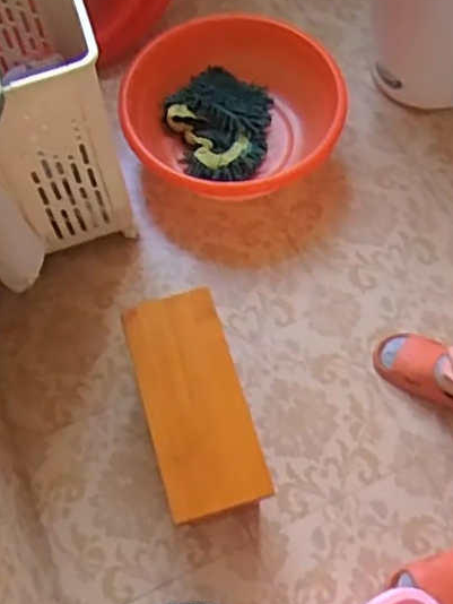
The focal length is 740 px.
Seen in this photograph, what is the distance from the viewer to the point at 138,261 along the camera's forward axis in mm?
1412

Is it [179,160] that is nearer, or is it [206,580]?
[206,580]

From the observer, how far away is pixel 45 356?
135.0 cm

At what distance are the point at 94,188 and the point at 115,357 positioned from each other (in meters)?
0.311

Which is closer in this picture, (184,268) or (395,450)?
(395,450)

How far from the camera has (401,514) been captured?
1209 mm

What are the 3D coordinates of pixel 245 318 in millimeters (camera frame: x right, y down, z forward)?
(34, 28, 1354)

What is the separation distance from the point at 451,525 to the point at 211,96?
35.84 inches

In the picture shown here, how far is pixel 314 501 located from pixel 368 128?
75.3 centimetres

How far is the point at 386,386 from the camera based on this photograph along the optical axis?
130.5 cm

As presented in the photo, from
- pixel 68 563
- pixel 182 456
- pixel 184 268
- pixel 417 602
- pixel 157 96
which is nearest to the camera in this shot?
pixel 417 602

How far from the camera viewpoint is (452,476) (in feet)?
4.054

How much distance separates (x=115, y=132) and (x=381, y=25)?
1.993 feet

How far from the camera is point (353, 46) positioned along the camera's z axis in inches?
62.53

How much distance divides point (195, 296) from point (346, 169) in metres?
0.495

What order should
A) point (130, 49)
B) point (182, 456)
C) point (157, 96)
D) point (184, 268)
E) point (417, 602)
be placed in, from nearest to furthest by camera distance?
point (417, 602)
point (182, 456)
point (184, 268)
point (157, 96)
point (130, 49)

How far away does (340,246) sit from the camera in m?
1.408

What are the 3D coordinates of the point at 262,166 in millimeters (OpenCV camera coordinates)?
(72, -272, 1467)

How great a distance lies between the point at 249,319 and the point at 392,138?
0.499 metres

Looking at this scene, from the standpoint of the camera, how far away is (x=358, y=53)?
1.573m

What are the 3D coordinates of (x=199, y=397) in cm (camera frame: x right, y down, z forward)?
(-4.1, 14.1, 112.2)

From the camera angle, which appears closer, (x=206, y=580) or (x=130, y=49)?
(x=206, y=580)

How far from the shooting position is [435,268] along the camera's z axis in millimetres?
1404
